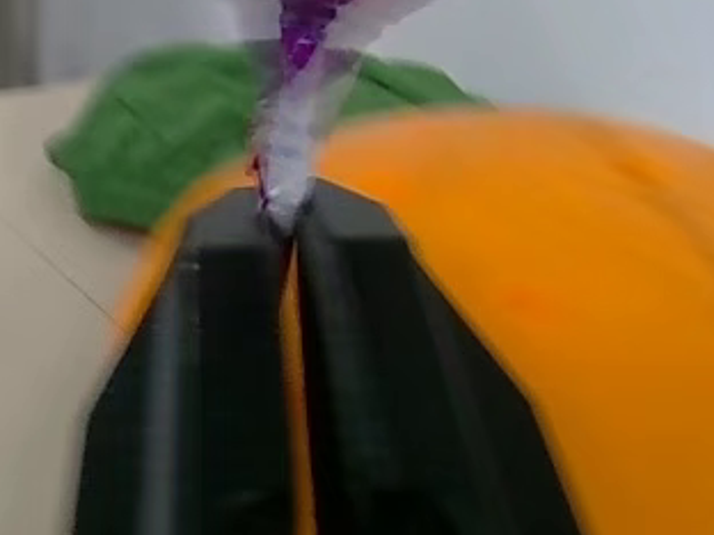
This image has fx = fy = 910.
From the viewpoint of this photo, pixel (x=337, y=62) is 10 cm away.
Pixel (x=525, y=405) is at a depth of 7 cm.
Measured point to point, pixel (x=303, y=225) and pixel (x=271, y=380) are 3 cm apart.
A straight line from pixel (x=337, y=62) to pixel (x=136, y=106) would be 38 cm long.
From the camera's viewpoint, the closer of pixel (x=271, y=21) and pixel (x=136, y=106) is pixel (x=271, y=21).
Looking through the camera, pixel (x=271, y=380) is about 7 cm away.
